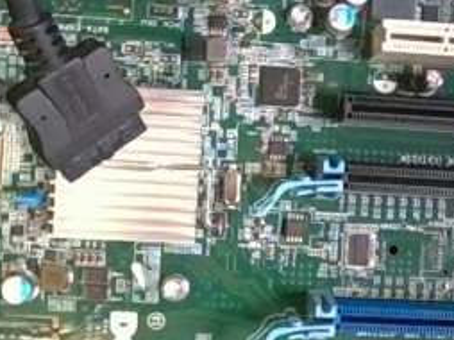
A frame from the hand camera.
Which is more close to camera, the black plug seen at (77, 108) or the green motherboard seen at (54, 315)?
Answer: black plug
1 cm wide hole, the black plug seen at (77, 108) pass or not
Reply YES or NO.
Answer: NO.
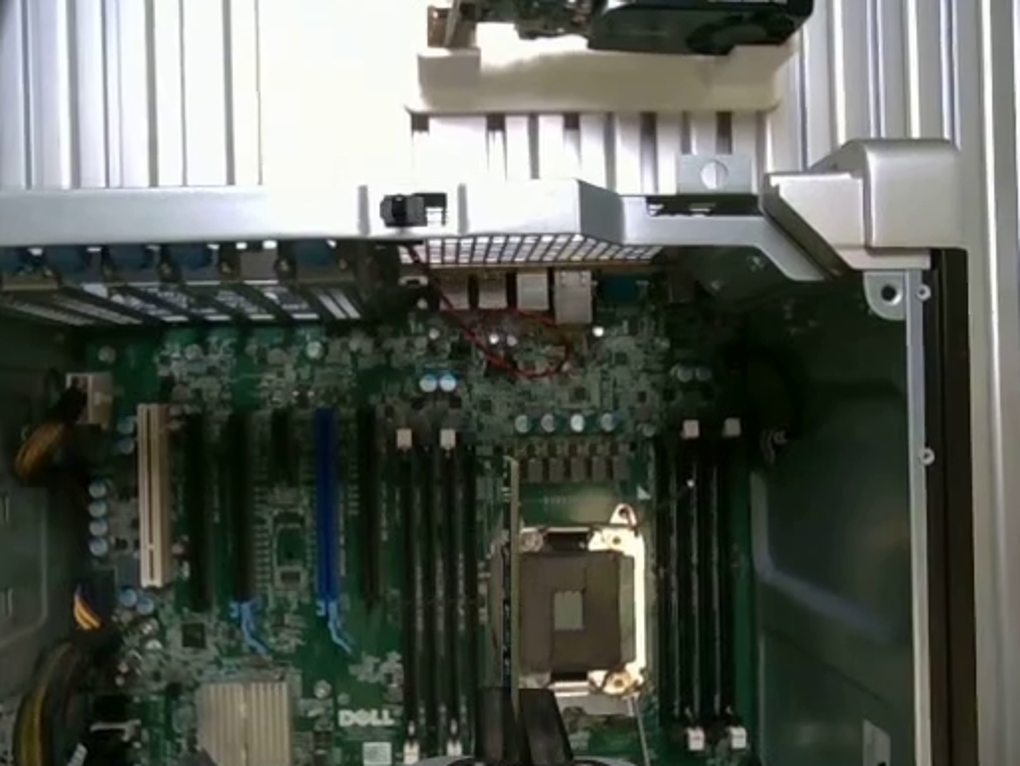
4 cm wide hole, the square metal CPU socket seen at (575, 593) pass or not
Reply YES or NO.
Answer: NO.
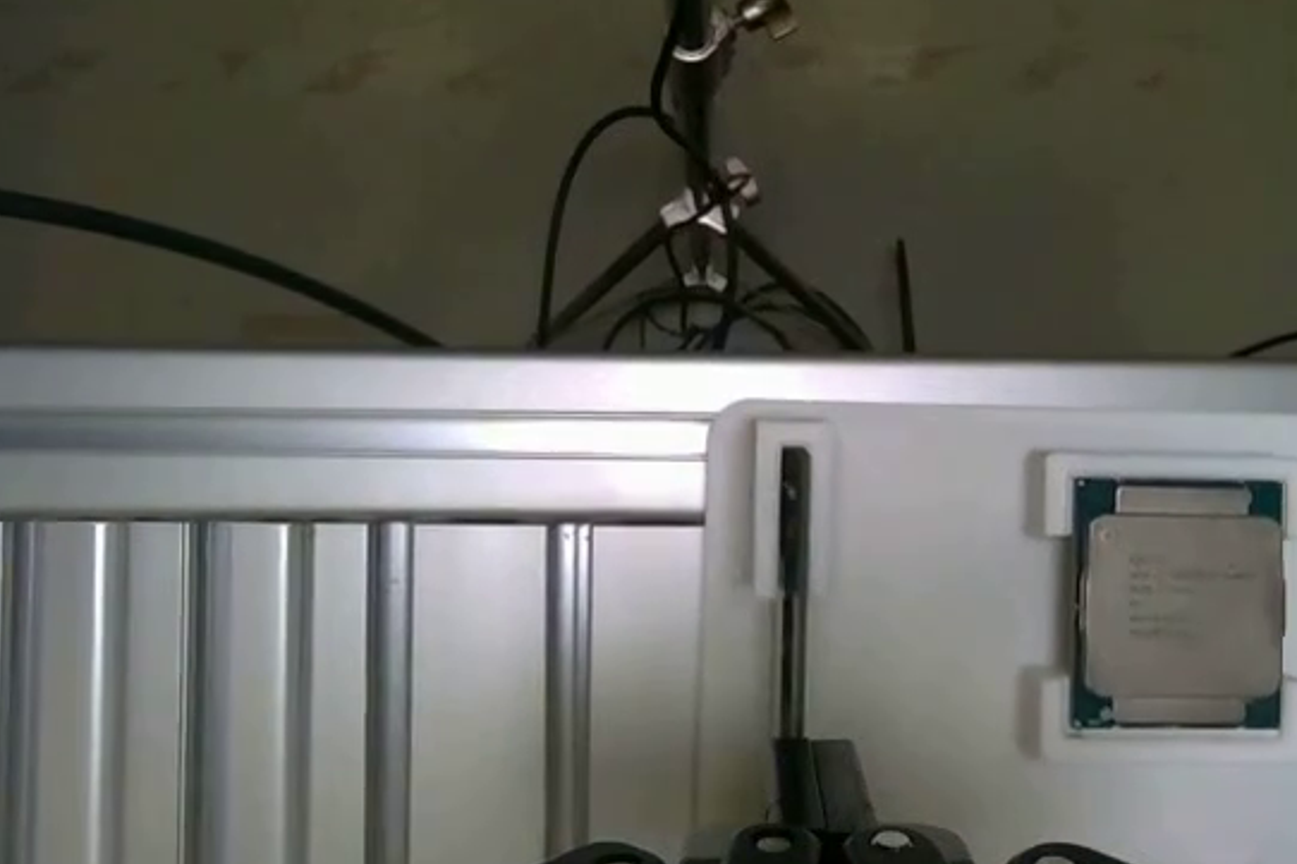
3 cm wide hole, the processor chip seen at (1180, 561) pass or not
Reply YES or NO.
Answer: NO.
